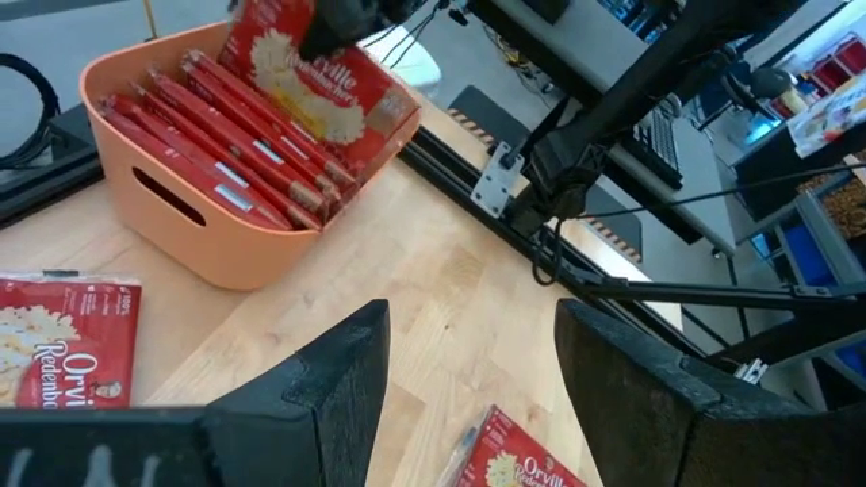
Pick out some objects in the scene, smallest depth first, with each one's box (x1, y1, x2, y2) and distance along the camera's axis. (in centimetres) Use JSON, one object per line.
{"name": "orange plastic bin", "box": [80, 23, 419, 291], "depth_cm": 31.7}
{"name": "black office chair", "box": [698, 68, 793, 131], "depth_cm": 447.0}

